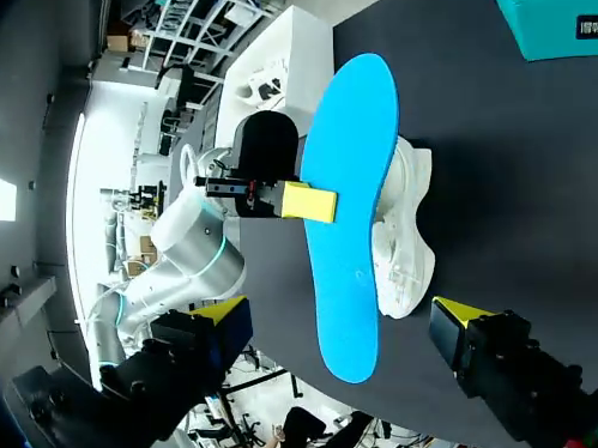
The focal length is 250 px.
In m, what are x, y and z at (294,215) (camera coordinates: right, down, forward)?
(-0.004, -0.006, 0.183)

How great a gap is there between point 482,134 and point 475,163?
0.155 feet

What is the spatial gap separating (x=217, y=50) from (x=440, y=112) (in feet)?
13.703

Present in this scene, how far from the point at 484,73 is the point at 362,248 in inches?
14.43

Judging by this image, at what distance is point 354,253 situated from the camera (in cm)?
16.2

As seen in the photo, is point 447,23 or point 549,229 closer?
point 549,229

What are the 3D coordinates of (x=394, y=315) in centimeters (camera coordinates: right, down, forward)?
(14.5, 14.6, 35.5)

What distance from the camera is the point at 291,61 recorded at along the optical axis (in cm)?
43.1

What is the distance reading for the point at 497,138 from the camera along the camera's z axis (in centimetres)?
26.3

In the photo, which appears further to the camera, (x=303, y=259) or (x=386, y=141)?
(x=303, y=259)

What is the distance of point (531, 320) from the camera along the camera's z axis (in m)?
0.221

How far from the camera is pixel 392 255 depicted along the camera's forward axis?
308 mm

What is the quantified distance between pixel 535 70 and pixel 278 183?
406 mm

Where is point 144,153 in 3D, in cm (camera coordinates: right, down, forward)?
(-244.5, -101.4, 326.9)

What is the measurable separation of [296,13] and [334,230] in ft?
1.848

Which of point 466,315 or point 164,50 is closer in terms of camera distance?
point 466,315

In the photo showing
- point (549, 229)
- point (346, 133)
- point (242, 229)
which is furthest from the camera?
point (242, 229)

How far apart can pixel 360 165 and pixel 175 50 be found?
490.5 cm

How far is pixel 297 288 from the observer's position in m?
0.636

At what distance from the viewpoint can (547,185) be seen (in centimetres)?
20.9

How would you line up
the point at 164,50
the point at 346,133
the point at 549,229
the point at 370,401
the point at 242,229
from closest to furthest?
the point at 346,133
the point at 549,229
the point at 370,401
the point at 242,229
the point at 164,50

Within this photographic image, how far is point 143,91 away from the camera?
341.6 cm

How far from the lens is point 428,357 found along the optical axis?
354mm
